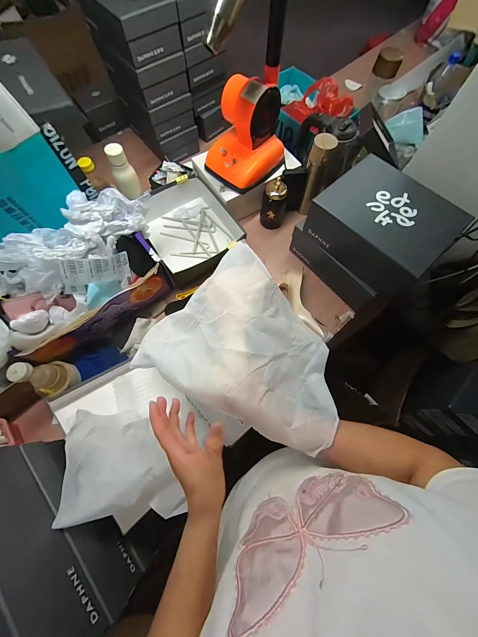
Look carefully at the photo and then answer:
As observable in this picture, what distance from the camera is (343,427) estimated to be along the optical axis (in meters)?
0.37

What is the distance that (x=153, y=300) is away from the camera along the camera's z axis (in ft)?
2.35

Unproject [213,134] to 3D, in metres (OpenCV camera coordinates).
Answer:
(-0.105, -0.751, 0.988)

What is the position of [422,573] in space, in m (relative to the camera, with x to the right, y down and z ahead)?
(0.135, 0.188, 0.179)

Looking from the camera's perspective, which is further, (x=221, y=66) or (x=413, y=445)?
(x=221, y=66)

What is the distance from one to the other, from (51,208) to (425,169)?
99.3cm

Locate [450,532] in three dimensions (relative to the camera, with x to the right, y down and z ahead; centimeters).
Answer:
(17.1, 17.3, 19.5)

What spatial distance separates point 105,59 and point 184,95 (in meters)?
0.26

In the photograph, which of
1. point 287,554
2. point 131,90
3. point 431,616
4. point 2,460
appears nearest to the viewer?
point 431,616

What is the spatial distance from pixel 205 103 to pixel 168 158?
0.753 ft

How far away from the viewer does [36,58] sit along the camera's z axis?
26.41 inches

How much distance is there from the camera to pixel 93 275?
58.2 centimetres

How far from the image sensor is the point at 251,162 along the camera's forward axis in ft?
2.34

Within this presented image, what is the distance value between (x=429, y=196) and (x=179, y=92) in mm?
815

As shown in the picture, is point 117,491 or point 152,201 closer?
point 117,491

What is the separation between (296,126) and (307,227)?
419mm

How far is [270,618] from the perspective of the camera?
0.634 feet

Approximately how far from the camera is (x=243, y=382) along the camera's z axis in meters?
0.36

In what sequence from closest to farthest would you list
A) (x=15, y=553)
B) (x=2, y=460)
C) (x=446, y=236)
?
(x=15, y=553)
(x=2, y=460)
(x=446, y=236)

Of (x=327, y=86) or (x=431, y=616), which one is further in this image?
(x=327, y=86)

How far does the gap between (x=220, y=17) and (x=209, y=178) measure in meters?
0.36

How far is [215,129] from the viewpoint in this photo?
978 millimetres

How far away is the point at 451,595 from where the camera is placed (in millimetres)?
165
